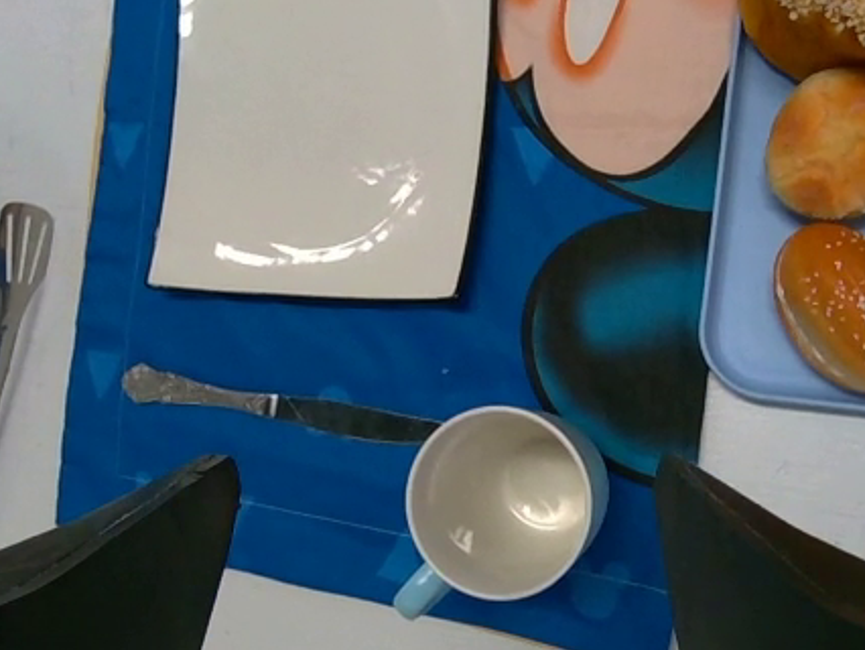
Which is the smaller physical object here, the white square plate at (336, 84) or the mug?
The mug.

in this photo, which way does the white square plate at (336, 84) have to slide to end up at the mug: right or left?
Right.

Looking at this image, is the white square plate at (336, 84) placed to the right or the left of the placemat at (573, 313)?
Left.

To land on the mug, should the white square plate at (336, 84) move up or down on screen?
Down.

